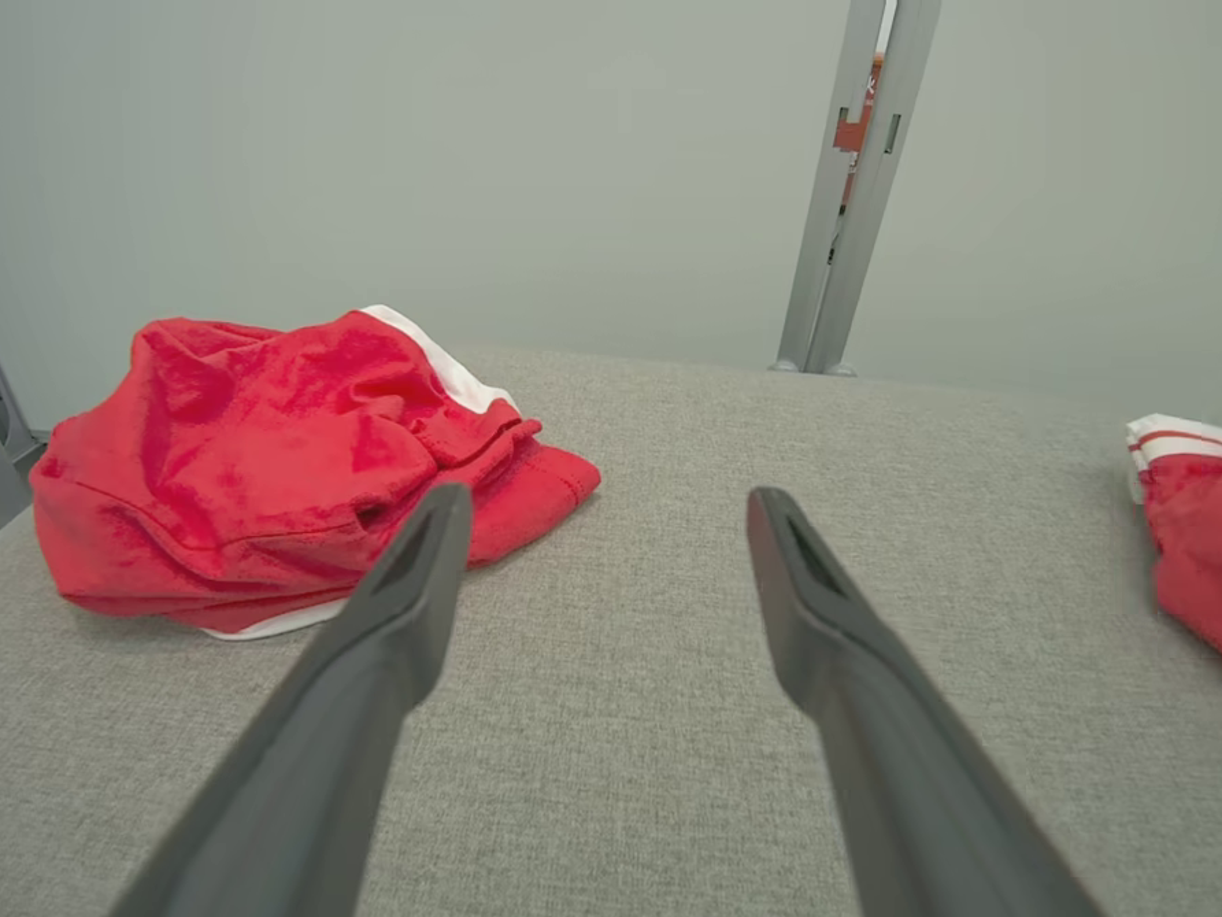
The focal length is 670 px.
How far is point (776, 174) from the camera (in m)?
0.652
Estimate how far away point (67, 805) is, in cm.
18.4
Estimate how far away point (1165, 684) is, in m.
0.224
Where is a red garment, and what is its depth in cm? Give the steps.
Position in the image: (287, 453)
Edge pixels: (34, 491), (575, 454)
Apparent size = √((575 − 34)² + (491 − 454)²) = 542 px
Physical size ≈ 19.7 cm
Depth = focal length × physical size / apparent size = 670 × 19.7 / 542 = 24.4 cm
